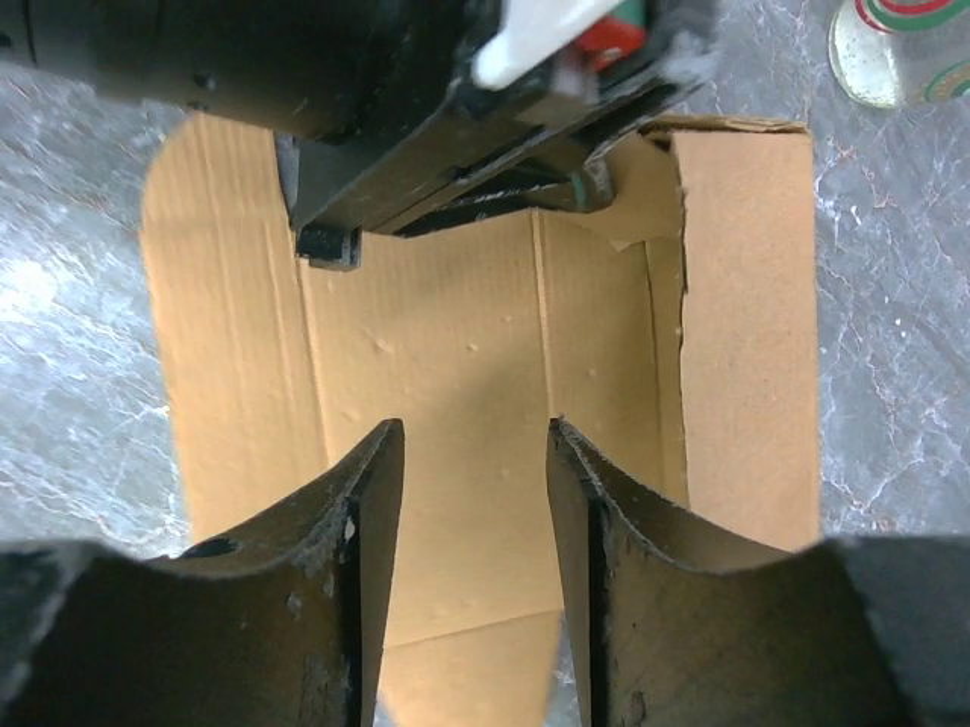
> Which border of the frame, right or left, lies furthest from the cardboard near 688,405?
left
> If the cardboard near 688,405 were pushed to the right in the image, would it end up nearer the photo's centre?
no
